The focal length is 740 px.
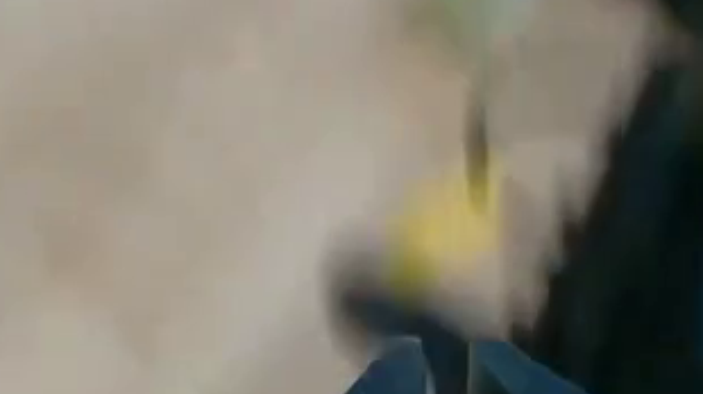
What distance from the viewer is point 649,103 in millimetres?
237

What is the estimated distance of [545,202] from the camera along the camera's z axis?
0.482 m

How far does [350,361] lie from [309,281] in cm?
4.9

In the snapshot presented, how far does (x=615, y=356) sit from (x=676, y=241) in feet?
0.127

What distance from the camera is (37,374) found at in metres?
0.325

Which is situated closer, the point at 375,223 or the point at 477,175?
the point at 375,223

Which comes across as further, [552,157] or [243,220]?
[552,157]

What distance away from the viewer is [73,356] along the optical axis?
0.334 m

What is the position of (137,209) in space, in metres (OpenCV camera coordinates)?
(-0.113, 0.007, 0.394)

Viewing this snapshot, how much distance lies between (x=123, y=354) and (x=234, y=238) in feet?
0.287

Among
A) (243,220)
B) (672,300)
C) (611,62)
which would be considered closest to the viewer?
(672,300)

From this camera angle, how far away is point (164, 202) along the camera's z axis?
40.1 cm

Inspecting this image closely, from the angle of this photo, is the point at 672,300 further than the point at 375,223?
No

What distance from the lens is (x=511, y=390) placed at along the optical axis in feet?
0.275

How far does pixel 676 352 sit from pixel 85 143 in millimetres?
327

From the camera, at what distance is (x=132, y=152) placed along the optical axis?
417mm

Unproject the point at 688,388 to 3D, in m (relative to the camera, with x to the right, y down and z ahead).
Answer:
(0.091, 0.052, 0.193)

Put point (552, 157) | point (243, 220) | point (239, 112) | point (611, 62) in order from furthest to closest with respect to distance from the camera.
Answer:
1. point (611, 62)
2. point (552, 157)
3. point (239, 112)
4. point (243, 220)

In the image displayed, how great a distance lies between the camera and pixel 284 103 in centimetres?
47.5

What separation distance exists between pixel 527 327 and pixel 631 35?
1.550 ft

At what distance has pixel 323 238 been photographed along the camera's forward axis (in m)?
0.414

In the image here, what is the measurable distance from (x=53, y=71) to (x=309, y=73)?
15.9cm

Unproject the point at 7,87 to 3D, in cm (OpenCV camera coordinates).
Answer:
(-19.4, -6.1, 42.2)
